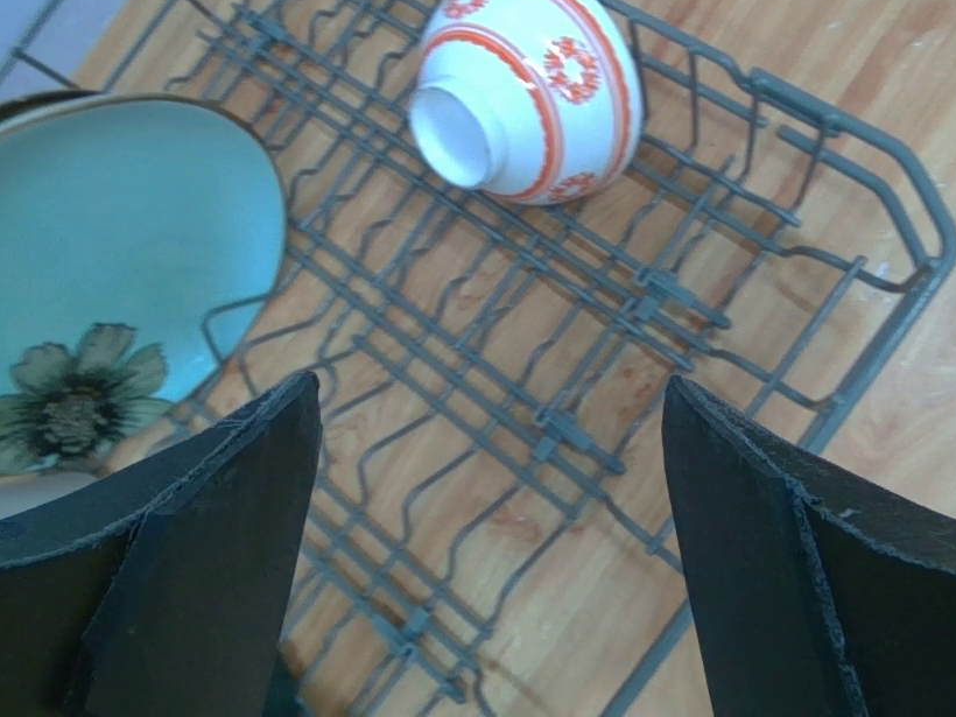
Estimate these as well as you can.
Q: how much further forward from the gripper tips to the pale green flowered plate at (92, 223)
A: 15.1cm
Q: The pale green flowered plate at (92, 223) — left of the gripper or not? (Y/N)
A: Y
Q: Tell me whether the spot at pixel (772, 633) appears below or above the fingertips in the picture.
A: below
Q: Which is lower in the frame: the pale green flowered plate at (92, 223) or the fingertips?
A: the fingertips
